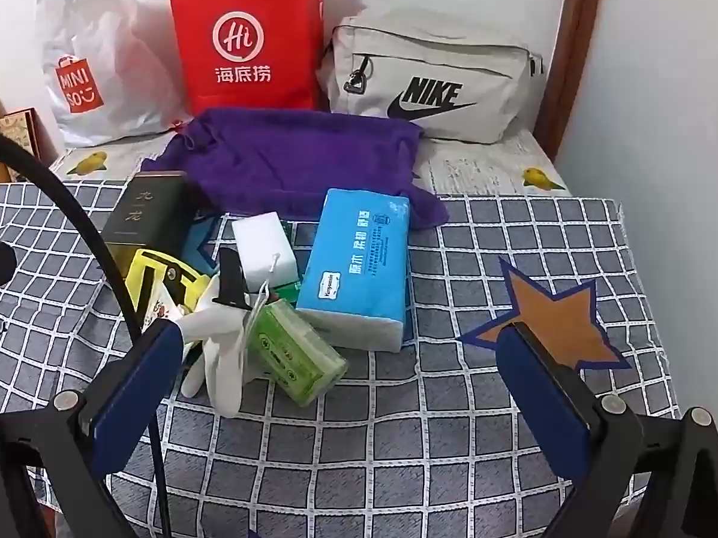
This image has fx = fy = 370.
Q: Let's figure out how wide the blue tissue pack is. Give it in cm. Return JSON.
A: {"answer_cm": 8.6}
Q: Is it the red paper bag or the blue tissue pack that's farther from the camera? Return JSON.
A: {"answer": "red paper bag"}
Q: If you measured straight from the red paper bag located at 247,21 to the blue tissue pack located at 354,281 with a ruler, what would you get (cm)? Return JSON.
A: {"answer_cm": 42.9}
